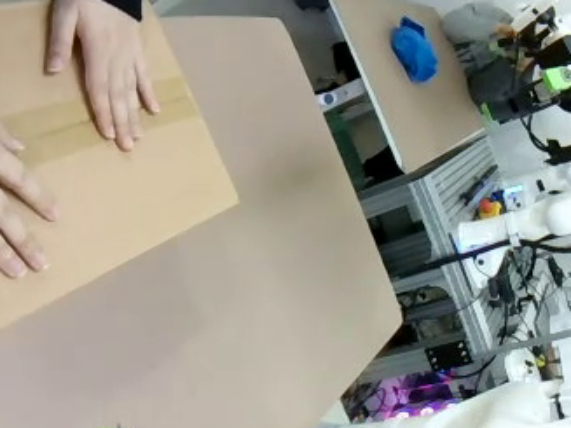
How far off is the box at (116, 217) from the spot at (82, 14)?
0.19 m
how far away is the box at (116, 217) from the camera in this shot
0.53 m
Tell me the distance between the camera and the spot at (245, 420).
0.72 m
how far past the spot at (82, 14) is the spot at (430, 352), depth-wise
1.48 m
